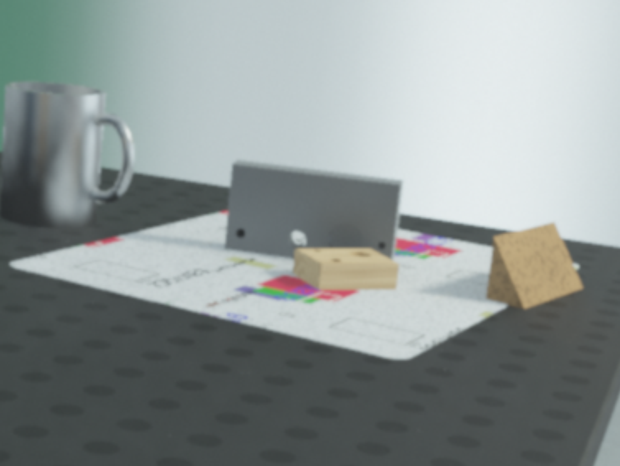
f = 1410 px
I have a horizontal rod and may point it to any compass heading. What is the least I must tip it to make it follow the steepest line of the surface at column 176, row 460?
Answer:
0 degrees.
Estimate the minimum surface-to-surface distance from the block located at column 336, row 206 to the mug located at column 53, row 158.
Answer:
82 millimeters.
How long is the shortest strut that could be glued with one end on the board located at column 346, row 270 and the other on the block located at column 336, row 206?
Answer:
16 millimeters.
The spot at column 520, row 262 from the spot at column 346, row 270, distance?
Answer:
129 millimeters.
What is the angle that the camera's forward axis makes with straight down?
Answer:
79 degrees.
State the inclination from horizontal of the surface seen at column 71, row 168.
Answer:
90 degrees.
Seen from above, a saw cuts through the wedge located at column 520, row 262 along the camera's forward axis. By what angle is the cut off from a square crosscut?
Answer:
56 degrees.
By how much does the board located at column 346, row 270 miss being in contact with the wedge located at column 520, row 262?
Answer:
64 millimeters.
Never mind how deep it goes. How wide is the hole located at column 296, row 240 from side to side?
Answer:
15 millimeters.
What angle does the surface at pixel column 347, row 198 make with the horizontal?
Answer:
90 degrees.
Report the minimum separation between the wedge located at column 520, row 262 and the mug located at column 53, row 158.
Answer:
293 millimeters.
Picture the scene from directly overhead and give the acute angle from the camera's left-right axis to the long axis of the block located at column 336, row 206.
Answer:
9 degrees.
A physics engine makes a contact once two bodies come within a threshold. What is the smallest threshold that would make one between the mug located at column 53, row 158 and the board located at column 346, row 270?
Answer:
161 millimeters.
